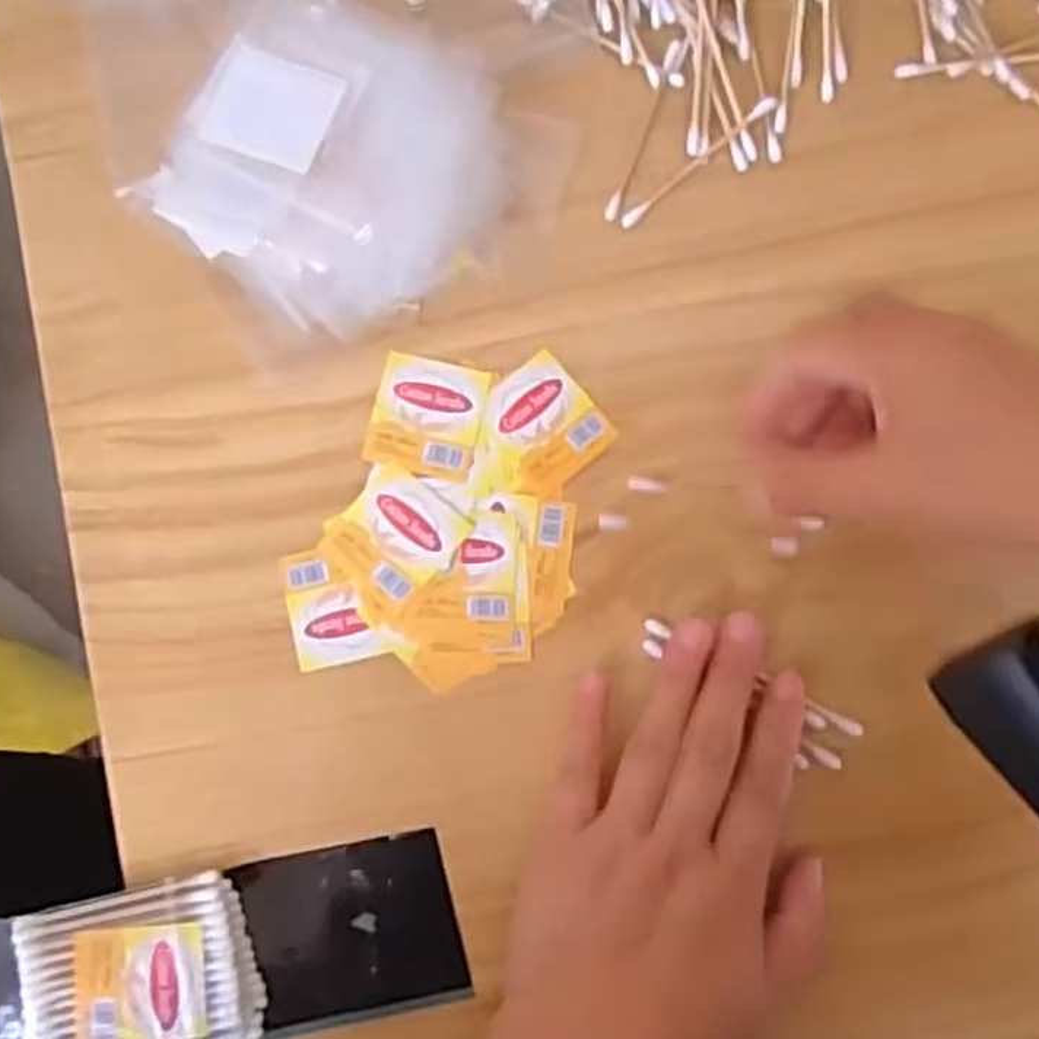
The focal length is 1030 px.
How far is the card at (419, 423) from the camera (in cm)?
37.8
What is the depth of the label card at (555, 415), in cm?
37.7
